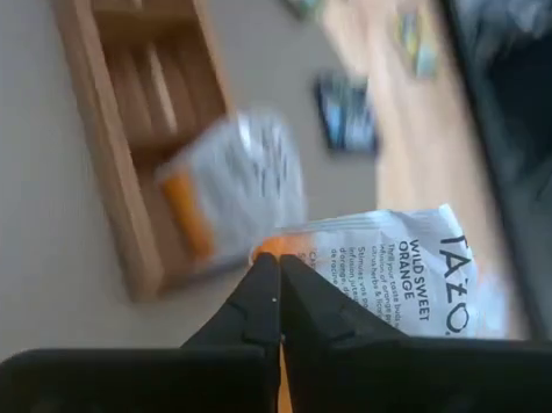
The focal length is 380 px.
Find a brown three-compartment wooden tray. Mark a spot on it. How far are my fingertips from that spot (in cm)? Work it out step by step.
Where the fingertips would meet: pixel (278, 270), depth ≈ 10.9 cm
Brown three-compartment wooden tray: pixel (152, 98), depth ≈ 24.7 cm
Forward = object depth - fingertip depth = 24.7 - 10.9 = 13.8 cm
Right of the fingertips ≈ -6.9 cm
Down from the fingertips ≈ -9.0 cm
Distance = sqrt(forward^2 + right^2 + down^2) = sqrt(13.8^2 + (-6.9)^2 + (-9.0)^2) = 17.9 cm
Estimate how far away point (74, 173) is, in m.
0.22
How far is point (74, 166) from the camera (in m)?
0.22
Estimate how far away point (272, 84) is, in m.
0.32
